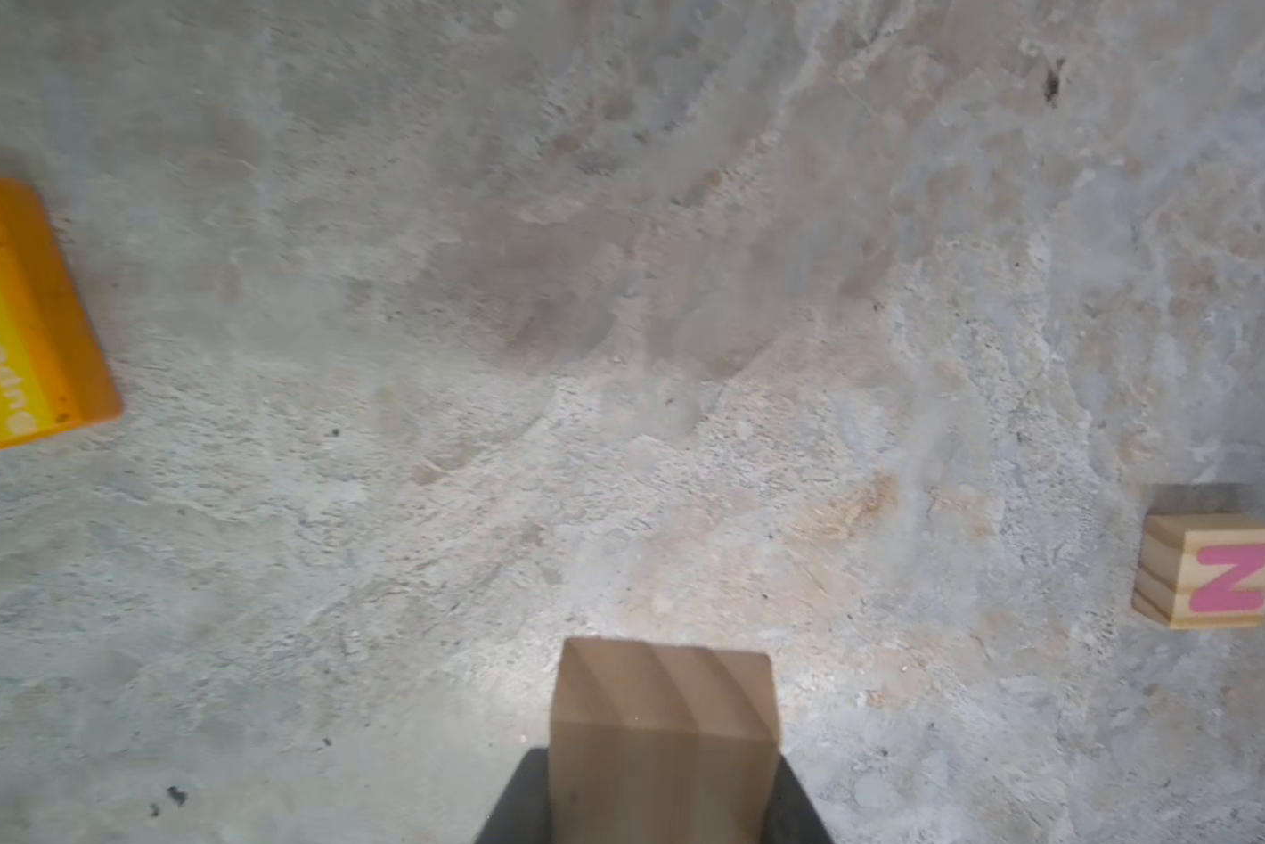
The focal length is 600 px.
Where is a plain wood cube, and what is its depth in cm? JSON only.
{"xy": [662, 772], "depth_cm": 7.7}
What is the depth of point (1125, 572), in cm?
19.1
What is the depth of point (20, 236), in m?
0.146
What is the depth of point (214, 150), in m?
0.154
